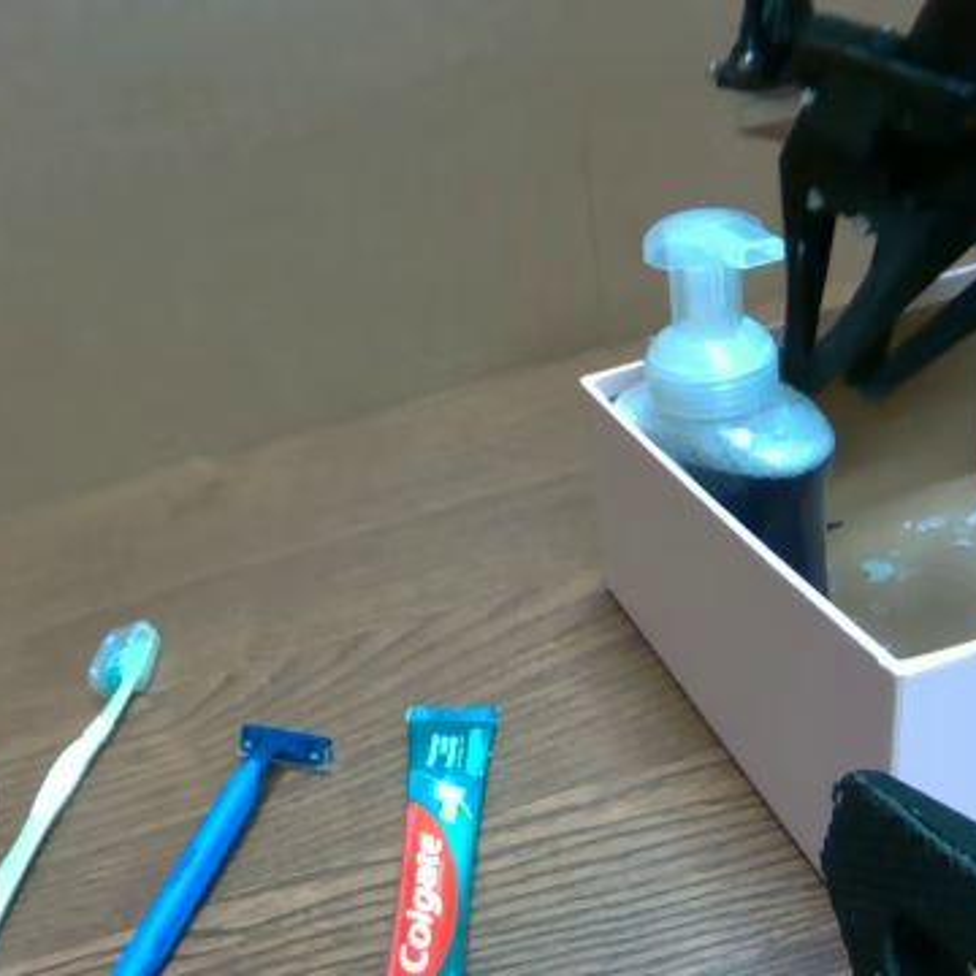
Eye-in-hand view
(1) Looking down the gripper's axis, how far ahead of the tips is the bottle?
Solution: It's 0.193 meters.
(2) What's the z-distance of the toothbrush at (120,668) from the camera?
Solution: I'd estimate 0.410 meters.
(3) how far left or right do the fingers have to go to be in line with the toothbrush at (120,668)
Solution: 0.133 meters to the left, more or less.
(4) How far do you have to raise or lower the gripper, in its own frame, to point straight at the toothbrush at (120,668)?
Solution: Go 0.182 meters down.
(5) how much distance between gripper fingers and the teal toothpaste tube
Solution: I'd put it at 0.244 meters.
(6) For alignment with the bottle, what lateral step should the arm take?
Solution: Best guess: 0.105 meters to the right.
